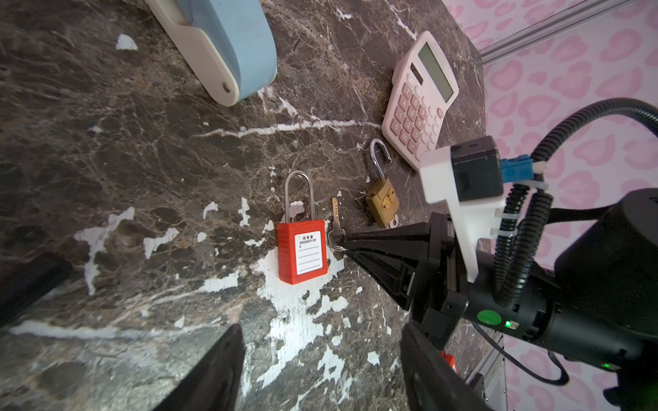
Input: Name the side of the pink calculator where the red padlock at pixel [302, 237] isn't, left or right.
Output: right
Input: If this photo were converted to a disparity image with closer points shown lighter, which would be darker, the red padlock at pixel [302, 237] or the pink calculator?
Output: the pink calculator
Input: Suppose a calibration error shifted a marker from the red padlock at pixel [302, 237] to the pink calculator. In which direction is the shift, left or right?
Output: right
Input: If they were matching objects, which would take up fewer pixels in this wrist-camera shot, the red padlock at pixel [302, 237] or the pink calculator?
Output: the pink calculator
